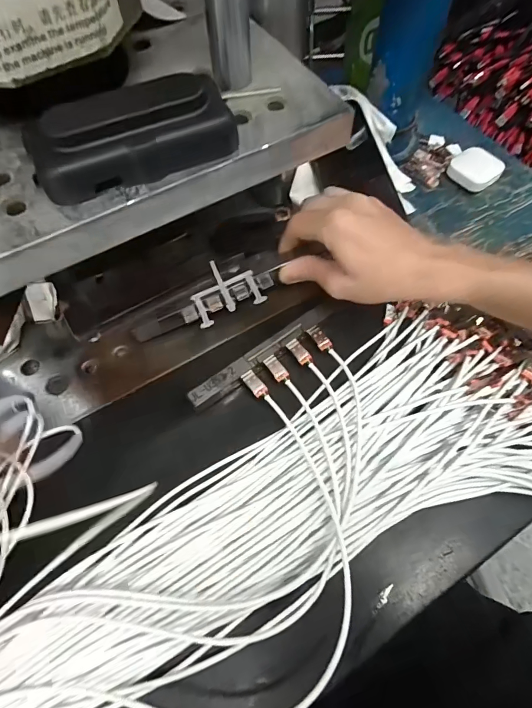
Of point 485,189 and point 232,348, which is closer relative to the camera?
point 232,348

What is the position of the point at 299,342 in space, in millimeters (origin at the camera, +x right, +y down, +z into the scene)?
(30, -10, 352)

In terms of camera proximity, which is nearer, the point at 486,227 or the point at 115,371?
the point at 115,371

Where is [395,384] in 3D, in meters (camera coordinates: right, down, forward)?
(0.104, 0.025, 0.316)

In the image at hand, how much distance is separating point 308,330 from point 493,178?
287mm

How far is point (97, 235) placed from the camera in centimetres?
20.2

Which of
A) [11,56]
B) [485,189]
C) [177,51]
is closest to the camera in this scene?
[11,56]

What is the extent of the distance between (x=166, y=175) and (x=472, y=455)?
28.0 centimetres

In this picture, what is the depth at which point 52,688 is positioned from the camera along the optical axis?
233mm

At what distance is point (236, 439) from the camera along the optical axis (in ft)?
1.239

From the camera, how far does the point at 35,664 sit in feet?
0.771

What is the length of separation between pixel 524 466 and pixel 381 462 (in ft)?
0.358

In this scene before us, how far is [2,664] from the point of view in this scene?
233 mm

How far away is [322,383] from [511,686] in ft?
1.192

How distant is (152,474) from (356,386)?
0.195 meters

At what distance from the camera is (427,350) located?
334 millimetres

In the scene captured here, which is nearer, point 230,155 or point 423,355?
point 230,155

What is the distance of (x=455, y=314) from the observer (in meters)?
0.347

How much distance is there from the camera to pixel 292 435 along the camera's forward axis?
30.7 cm

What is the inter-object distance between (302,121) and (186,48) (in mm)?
111

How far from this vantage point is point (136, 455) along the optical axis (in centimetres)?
34.8

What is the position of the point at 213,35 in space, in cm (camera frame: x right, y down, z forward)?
(-3.0, -18.1, 22.2)

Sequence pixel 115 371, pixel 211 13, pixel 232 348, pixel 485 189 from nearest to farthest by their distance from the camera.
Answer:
pixel 211 13 → pixel 115 371 → pixel 232 348 → pixel 485 189
